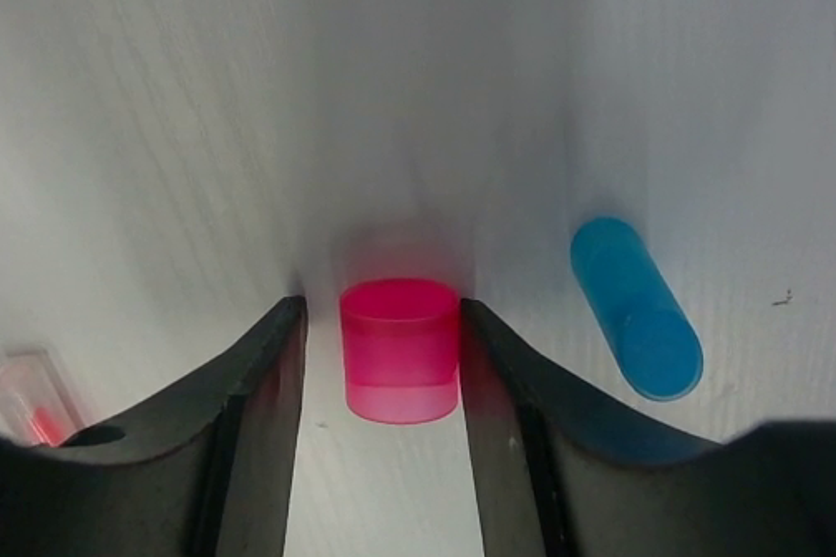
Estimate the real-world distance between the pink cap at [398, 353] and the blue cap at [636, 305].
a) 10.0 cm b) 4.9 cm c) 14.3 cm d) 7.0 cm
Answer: b)
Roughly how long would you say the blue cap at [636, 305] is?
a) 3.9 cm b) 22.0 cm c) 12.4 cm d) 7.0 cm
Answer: a)
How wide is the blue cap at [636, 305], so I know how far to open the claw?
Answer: 1.4 cm.
